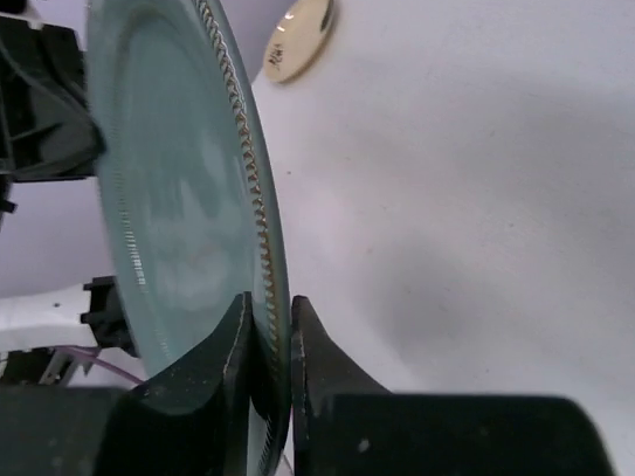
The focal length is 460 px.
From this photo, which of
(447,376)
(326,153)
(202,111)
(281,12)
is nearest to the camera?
(202,111)

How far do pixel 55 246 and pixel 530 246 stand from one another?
782 millimetres

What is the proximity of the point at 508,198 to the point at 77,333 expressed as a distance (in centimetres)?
47.0

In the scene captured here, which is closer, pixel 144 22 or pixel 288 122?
pixel 144 22

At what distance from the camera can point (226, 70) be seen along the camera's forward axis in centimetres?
11.4

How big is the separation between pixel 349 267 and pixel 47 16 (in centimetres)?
56.4

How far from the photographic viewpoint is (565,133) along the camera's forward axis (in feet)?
1.105

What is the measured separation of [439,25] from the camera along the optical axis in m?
0.470

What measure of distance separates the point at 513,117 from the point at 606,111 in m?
0.066

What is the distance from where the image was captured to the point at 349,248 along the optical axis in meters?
0.453

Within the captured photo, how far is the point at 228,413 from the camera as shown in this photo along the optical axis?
0.079 meters

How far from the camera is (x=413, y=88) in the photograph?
46.6 cm

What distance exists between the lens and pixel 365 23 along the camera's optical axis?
56.4cm

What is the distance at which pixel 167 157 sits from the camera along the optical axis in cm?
20.4

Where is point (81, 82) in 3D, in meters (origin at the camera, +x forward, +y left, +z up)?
(0.265, 0.140, 0.092)

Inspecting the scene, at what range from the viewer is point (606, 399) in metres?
0.264

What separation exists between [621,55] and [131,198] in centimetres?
34.1

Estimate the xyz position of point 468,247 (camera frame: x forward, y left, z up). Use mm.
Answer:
(361, -117, -7)

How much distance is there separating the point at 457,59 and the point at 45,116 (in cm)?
35.3

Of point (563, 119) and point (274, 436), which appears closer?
point (274, 436)

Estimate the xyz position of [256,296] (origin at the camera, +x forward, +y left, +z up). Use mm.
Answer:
(120, 16, -15)

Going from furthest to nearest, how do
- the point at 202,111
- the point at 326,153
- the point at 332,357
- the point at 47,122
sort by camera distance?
the point at 326,153 > the point at 47,122 > the point at 202,111 > the point at 332,357
